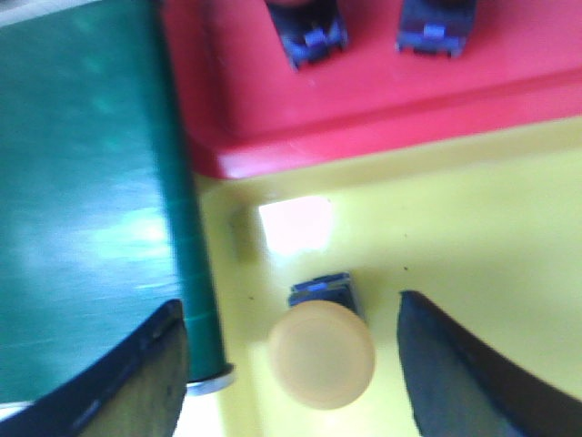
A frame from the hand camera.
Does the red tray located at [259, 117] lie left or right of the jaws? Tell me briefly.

Left, no doubt.

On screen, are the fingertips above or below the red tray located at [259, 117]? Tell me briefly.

The fingertips appear below the red tray located at [259, 117] in the picture.

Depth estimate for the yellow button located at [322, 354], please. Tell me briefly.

Around 15.7 cm.

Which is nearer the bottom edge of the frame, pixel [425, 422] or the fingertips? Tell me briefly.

Pixel [425, 422] is closer to the bottom edge than the fingertips.

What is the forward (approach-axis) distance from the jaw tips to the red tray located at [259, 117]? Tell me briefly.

14.4 cm from the fingertips.

